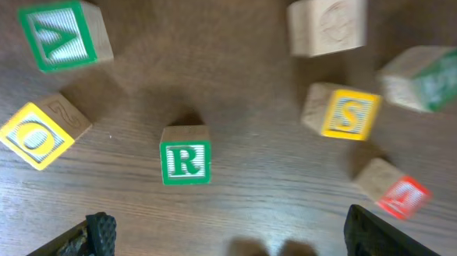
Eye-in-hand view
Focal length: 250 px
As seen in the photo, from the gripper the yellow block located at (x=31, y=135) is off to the left.
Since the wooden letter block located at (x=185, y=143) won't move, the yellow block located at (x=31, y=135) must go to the right in the image to meet it.
